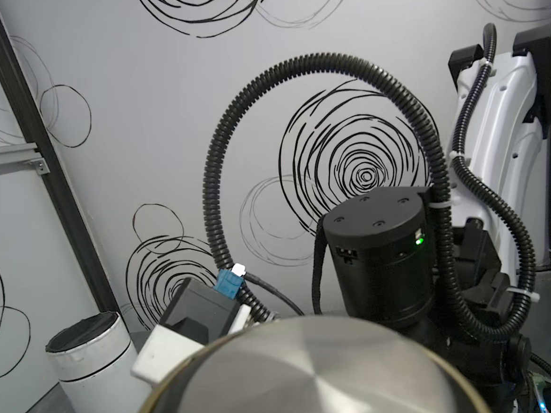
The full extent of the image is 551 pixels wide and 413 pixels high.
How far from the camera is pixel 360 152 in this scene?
0.605 m

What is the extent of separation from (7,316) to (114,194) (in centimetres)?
28.4

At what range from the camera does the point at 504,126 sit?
0.853 feet

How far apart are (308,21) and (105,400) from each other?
0.585 metres

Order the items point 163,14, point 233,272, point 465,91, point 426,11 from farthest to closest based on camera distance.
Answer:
point 163,14 > point 426,11 > point 465,91 > point 233,272

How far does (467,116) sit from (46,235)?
32.35 inches

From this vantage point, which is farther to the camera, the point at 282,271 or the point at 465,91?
the point at 282,271

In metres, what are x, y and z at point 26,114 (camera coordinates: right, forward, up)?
(-0.500, 0.734, 0.172)

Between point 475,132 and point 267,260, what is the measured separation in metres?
0.519

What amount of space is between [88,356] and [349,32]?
570 millimetres

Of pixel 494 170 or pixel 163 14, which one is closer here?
pixel 494 170

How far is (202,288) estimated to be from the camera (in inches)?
6.26

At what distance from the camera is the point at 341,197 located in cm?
63.6

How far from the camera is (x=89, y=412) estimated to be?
12.19 inches

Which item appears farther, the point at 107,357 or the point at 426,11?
the point at 426,11

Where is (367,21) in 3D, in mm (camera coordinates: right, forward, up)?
(161, 548, 297)

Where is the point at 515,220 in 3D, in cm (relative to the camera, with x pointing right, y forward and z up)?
(17.3, 20.6, -0.9)

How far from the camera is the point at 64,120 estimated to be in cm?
74.3

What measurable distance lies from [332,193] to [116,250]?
532mm

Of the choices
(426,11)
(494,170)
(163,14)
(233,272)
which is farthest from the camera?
(163,14)

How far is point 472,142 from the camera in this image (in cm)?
26.6

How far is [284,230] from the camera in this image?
68.5 centimetres

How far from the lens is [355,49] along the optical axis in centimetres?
56.4
